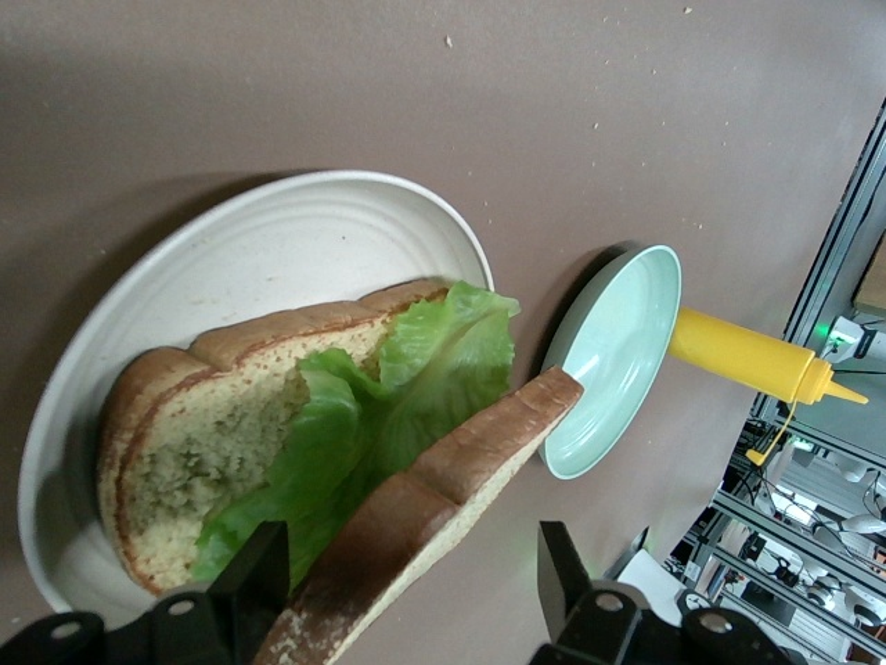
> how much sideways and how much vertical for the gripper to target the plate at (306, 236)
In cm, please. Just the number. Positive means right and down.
(-4.1, -9.7)
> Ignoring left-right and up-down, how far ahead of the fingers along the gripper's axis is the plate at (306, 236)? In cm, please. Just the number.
4.1
